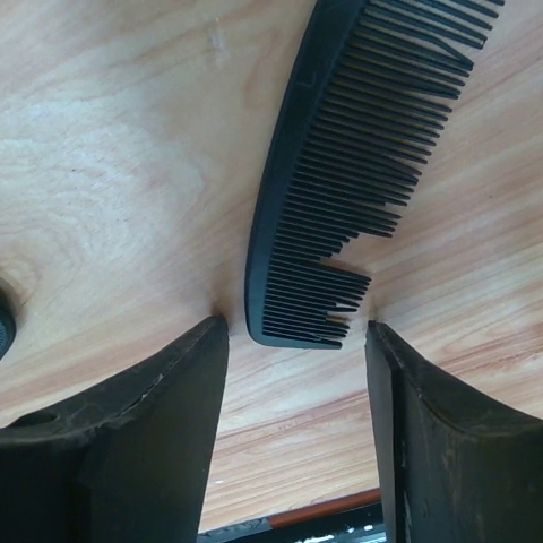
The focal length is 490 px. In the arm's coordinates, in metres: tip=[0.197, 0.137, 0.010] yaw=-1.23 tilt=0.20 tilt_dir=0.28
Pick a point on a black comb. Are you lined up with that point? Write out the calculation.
Black comb: at (380, 70)
Spot straight below the gripper: (294, 327)
Error right in the image ≈ 0.022 m
Error up in the image ≈ 0.076 m
Image right, in the arm's axes = (cos(yaw), sin(yaw)) = (cos(-1.23), sin(-1.23)) = (0.334, -0.942)
Image up, in the arm's axes = (-sin(yaw), cos(yaw)) = (0.942, 0.334)
Move = error right · image right + error up · image up = 0.022 · (0.334, -0.942) + 0.076 · (0.942, 0.334) = (0.079, 0.005) m
Goal = tip + move = (0.197, 0.137) + (0.079, 0.005) = (0.276, 0.142) m
Length of the move = √(0.079² + 0.005²) = 0.079 m
Lined up (within 0.02 m)? 0.079 ≥ 0.02, so no
